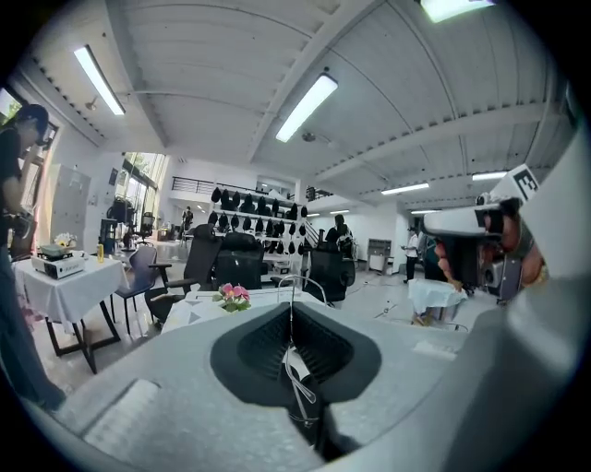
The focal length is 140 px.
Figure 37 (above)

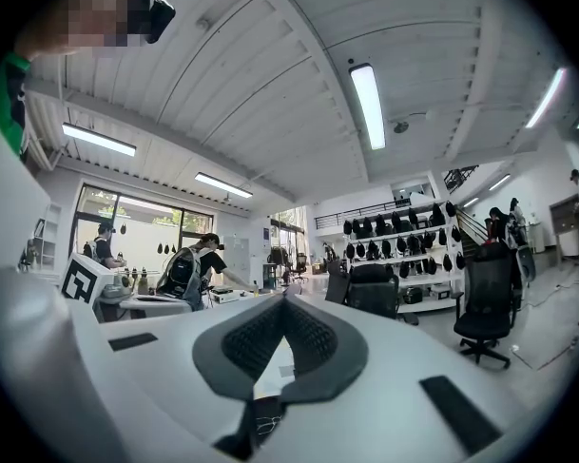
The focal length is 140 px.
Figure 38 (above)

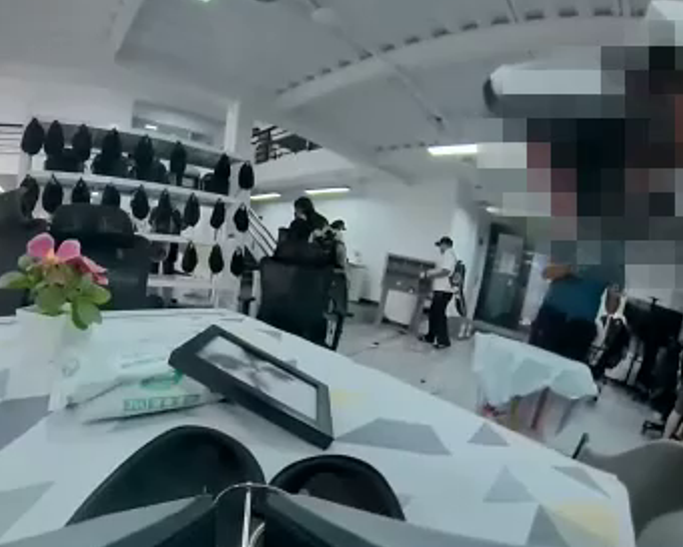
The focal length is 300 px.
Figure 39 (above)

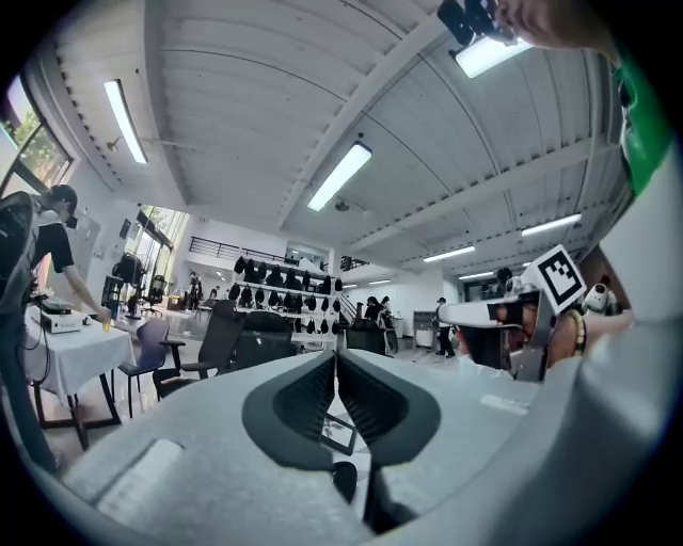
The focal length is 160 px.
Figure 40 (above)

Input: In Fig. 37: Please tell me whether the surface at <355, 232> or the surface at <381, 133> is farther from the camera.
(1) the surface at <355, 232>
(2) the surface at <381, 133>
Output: (1) the surface at <355, 232>
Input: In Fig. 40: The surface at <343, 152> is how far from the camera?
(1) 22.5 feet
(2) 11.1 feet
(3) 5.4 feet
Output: (3) 5.4 feet
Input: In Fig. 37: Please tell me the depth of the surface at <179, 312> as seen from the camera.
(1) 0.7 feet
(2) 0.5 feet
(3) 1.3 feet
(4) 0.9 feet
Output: (3) 1.3 feet
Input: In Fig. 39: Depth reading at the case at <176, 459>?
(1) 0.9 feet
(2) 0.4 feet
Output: (2) 0.4 feet
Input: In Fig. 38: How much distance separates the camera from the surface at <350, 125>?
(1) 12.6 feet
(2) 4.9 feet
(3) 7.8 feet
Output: (2) 4.9 feet
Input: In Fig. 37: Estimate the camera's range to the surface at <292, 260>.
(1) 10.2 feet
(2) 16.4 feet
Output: (1) 10.2 feet
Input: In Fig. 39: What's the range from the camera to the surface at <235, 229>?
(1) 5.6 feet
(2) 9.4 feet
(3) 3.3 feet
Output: (2) 9.4 feet
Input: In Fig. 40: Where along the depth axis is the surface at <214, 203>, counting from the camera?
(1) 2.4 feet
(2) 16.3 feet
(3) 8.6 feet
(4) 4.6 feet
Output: (3) 8.6 feet
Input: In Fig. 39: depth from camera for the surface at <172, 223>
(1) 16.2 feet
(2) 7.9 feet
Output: (2) 7.9 feet
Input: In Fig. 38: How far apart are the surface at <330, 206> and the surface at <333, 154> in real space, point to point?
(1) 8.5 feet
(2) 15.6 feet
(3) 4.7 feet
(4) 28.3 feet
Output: (2) 15.6 feet
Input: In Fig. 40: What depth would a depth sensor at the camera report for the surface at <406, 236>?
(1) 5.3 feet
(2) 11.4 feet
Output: (2) 11.4 feet
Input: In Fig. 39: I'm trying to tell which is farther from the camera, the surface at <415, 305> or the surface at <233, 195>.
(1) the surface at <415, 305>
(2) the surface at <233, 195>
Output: (1) the surface at <415, 305>
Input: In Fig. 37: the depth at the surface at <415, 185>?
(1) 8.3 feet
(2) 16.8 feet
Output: (1) 8.3 feet
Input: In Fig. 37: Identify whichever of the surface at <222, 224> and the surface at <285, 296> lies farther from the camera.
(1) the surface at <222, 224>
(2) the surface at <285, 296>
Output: (1) the surface at <222, 224>
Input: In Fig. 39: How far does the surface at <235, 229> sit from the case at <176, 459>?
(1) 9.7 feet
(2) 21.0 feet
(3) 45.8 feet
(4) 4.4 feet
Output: (1) 9.7 feet
